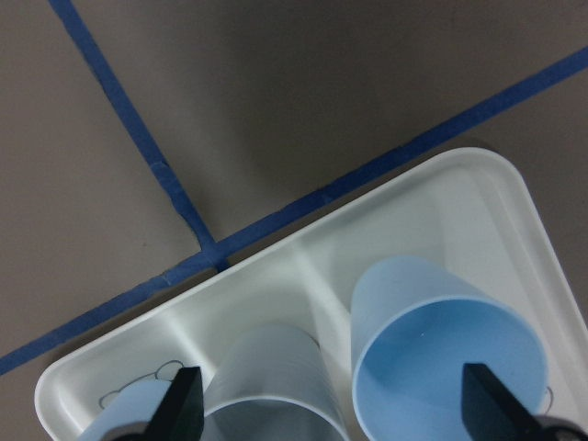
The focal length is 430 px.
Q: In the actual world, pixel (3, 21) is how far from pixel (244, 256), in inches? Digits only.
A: 7
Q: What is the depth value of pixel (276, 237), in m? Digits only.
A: 0.24
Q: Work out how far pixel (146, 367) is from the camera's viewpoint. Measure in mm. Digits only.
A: 256
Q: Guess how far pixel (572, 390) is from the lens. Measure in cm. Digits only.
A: 26
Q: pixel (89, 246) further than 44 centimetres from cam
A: Nope
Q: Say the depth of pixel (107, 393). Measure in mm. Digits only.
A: 260
